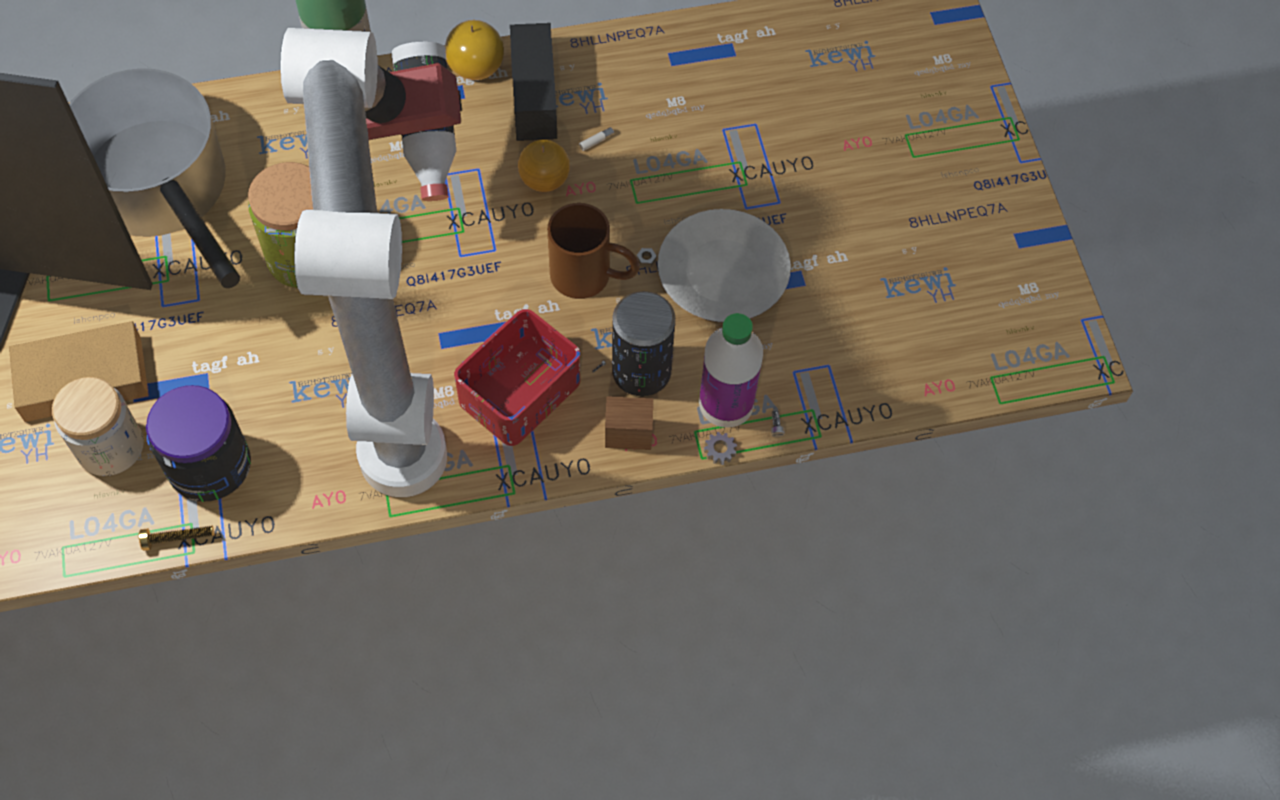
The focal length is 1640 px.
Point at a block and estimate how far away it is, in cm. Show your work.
Position in the image: (533, 81)
Opposite edges: (530, 24), (536, 139)
Apparent size = sqrt((536 - 530)^2 + (139 - 24)^2) = 115 px
Actual size: about 14.2 cm
Distance from the camera = focal length * actual size / apparent size = 1640 * 14.2 / 115 = 202.5 cm
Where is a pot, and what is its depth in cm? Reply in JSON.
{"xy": [152, 147], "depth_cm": 193.3}
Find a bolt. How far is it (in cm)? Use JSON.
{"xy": [777, 425], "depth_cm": 177.3}
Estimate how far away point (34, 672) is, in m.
2.31
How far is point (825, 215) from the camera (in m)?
1.91
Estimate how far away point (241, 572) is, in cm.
238.5
